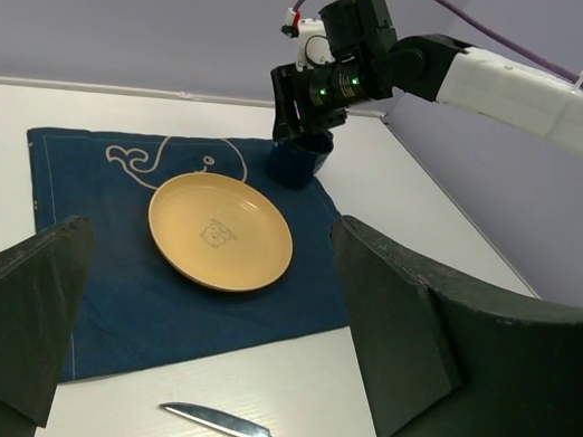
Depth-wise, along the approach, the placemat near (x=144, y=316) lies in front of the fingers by 9.5 cm.
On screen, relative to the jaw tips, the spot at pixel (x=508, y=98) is higher.
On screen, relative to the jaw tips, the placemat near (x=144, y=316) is lower.
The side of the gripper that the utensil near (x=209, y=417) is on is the left.
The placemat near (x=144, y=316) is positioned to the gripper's left.
